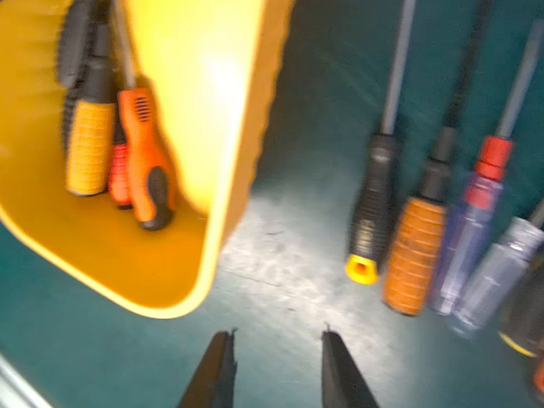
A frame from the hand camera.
Seen from the camera, of the point at (331,261) and the point at (220,407) the further one is the point at (331,261).
The point at (502,263) is at a depth of 22 cm.
A straight line from the point at (220,407) to the point at (502,263) would be 20 cm long.
Measured in 3D, the distance from the point at (335,26) to the point at (331,261) is 14 cm.
From the viewpoint of this photo, the point at (499,98) is 21 cm away.
In this image, the depth of the point at (321,180) is roughly 25 cm.
The distance from the camera to the point at (335,26) is 23 cm.
